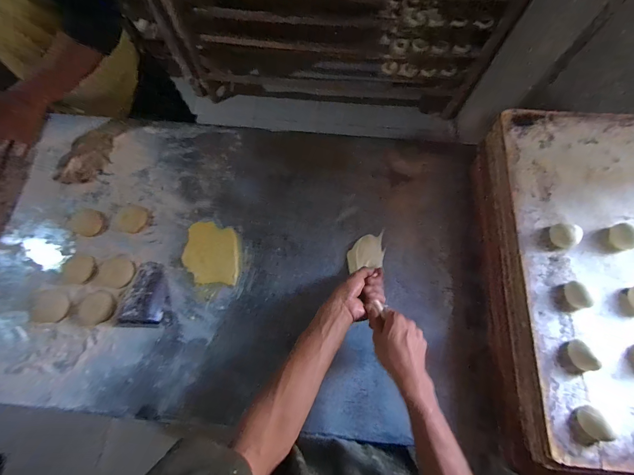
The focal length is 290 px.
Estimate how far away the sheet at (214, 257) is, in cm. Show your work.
Edges: (211, 221), (211, 284)
Actual size ≈ 13.0 cm
Apparent size = 284 - 221 = 63 px
Distance from the camera = focal length * actual size / apparent size = 290 * 13.0 / 63 = 59.8 cm
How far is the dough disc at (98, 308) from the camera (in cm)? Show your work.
Edges: (77, 308), (115, 308)
Actual size ≈ 7.4 cm
Apparent size = 115 - 77 = 38 px
Distance from the camera = focal length * actual size / apparent size = 290 * 7.4 / 38 = 56.5 cm
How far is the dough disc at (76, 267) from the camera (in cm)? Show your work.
Edges: (61, 269), (95, 269)
Actual size ≈ 7.0 cm
Apparent size = 95 - 61 = 34 px
Distance from the camera = focal length * actual size / apparent size = 290 * 7.0 / 34 = 59.7 cm
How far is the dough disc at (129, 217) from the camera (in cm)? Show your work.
Edges: (114, 219), (150, 219)
Actual size ≈ 7.7 cm
Apparent size = 150 - 114 = 36 px
Distance from the camera = focal length * actual size / apparent size = 290 * 7.7 / 36 = 62.0 cm
